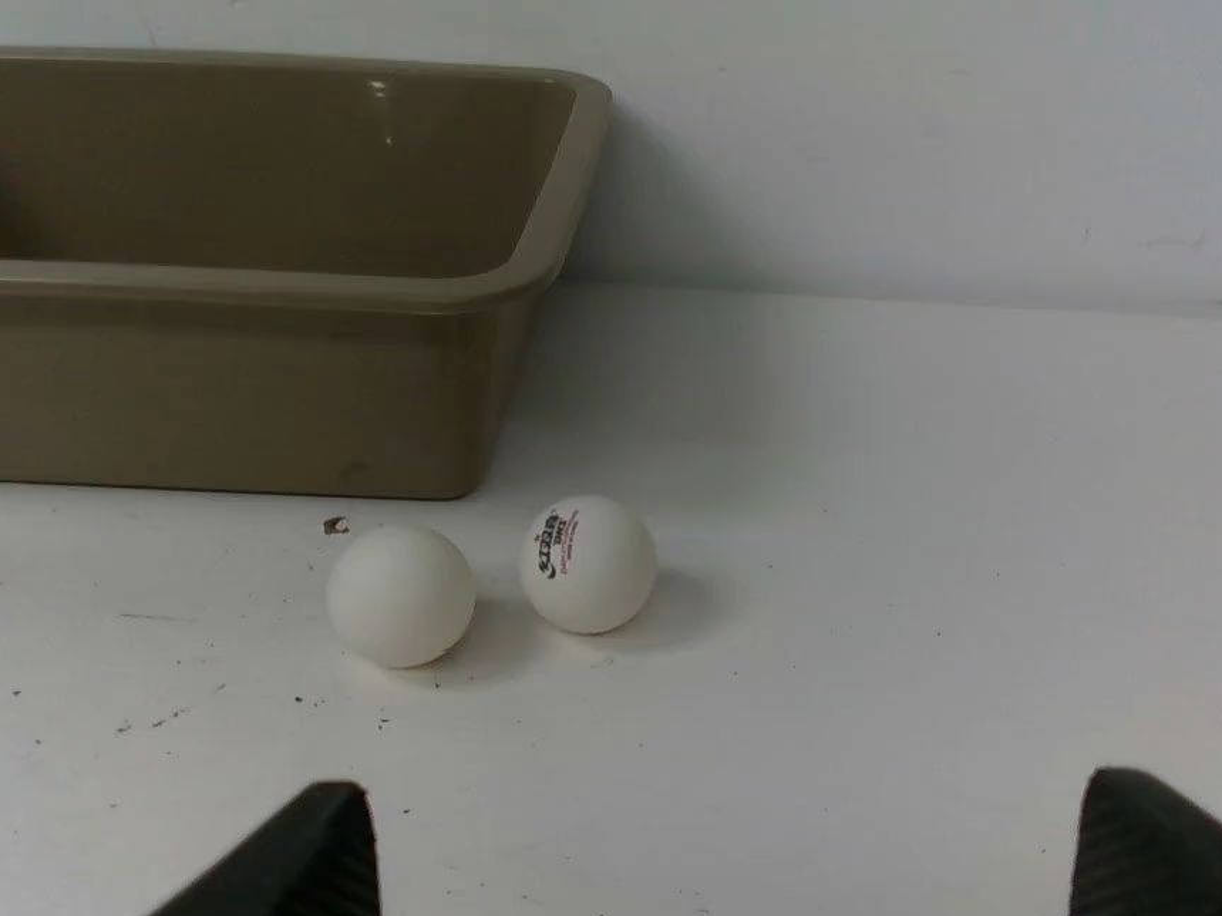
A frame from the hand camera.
Query: Could you tell me the width of the plain ball seen at (403, 581) (inches)? Tell me briefly.
Result: I'd put it at 1.6 inches.
Query: depth of the plain ball seen at (403, 581)
Report lengths in inches. Tell me briefly.
Result: Somewhere near 13.8 inches.
